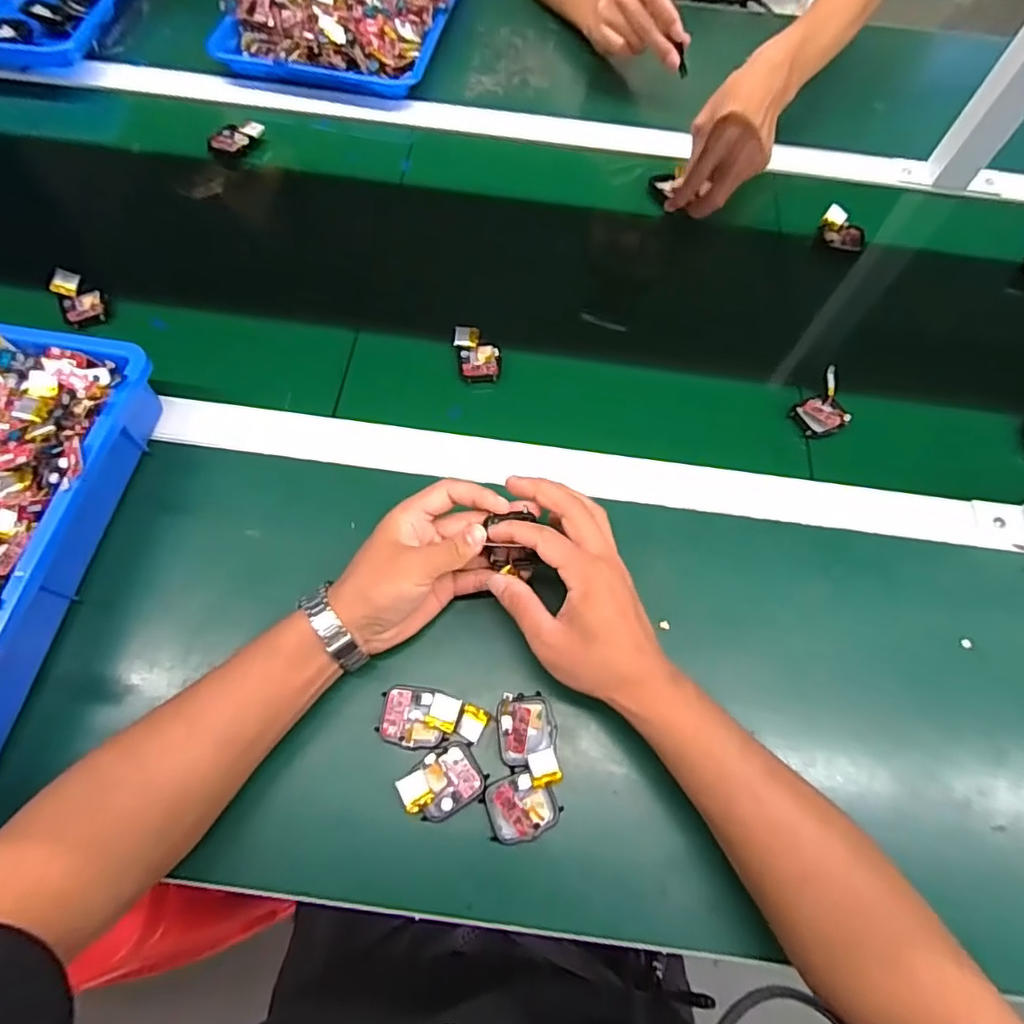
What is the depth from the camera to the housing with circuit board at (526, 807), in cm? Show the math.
Opposite edges: (489, 821), (554, 793)
Actual size parallel to the image plane ≈ 4.7 cm
Size in the image = √((554 - 489)² + (821 - 793)²) = 71 px
Focal length ≈ 580 px
Distance = focal length × actual size / size in the image = 580 × 4.7 / 71 = 38.4 cm
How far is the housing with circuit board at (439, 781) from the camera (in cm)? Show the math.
Opposite edges: (402, 805), (478, 764)
Actual size parallel to the image plane ≈ 5.6 cm
Size in the image = √((478 - 402)² + (805 - 764)²) = 86 px
Distance = focal length × actual size / size in the image = 580 × 5.6 / 86 = 37.8 cm
